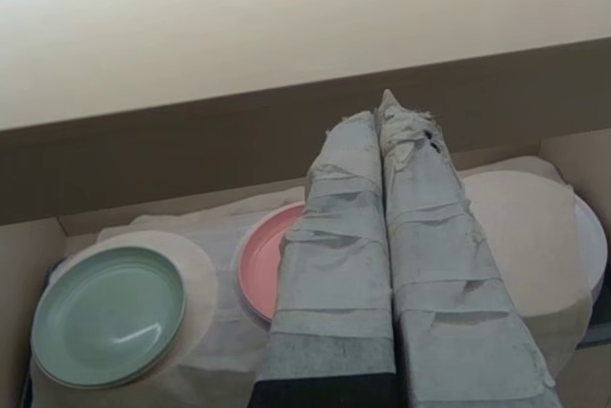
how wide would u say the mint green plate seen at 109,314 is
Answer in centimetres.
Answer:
18.6 cm
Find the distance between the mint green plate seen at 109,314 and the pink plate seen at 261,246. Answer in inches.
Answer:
8.2 in
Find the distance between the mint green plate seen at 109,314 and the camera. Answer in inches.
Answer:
30.9 in
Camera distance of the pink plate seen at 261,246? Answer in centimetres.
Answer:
83.8 cm
